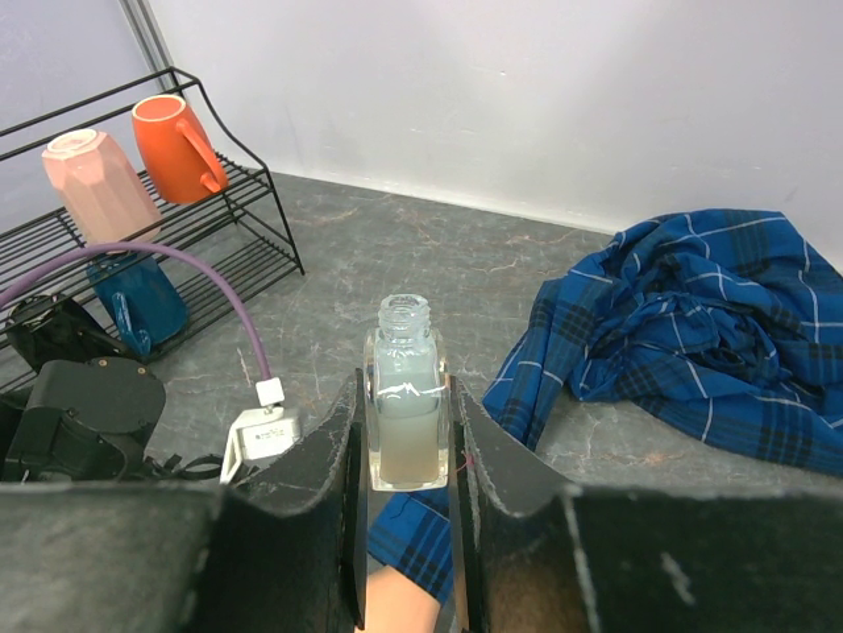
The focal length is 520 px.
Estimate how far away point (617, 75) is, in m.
0.62
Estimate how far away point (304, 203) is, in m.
0.86
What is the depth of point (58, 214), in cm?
63.4
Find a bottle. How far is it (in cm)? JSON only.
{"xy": [408, 421], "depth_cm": 12.9}
